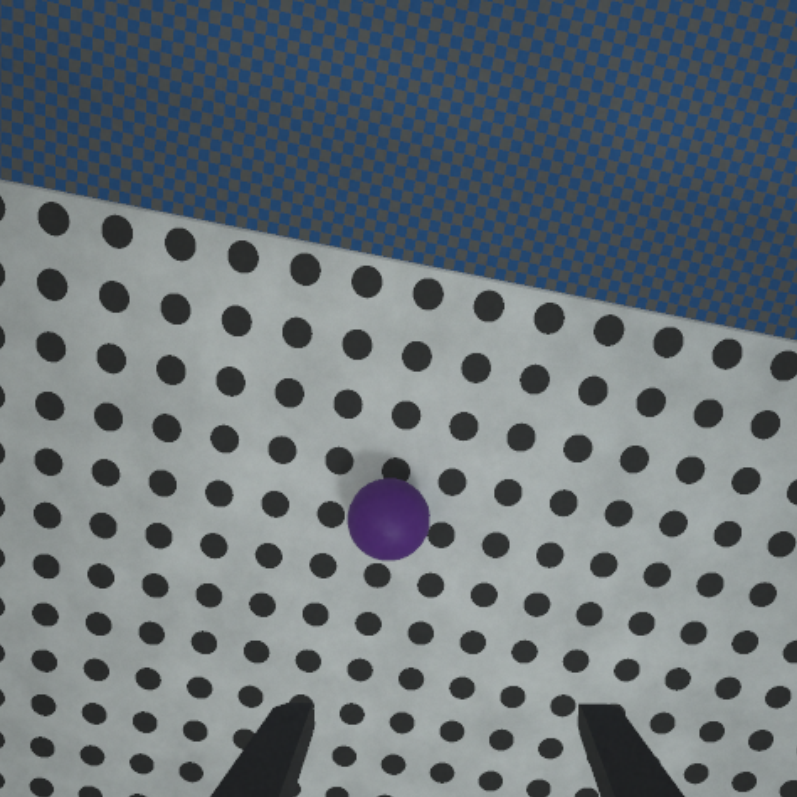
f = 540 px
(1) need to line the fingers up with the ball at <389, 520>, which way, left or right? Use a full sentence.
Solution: Measured against the claw, the ball at <389, 520> lies left.
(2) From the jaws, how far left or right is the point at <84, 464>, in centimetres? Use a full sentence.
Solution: The lateral move that lines the hand up with the point at <84, 464> is 26.1cm to the left.
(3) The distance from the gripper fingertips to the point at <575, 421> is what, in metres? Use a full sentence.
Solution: The straight-line distance between the gripper tips and the point at <575, 421> is 0.322m.
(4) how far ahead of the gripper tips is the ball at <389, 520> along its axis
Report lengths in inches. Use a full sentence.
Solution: The remaining forward travel before the fingers are even with the ball at <389, 520> is 9.9in.
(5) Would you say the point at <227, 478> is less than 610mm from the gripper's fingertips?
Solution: yep
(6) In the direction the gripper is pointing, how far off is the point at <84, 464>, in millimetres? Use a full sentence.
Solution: The fingertips would come level with the point at <84, 464> after a forward move of 305mm.
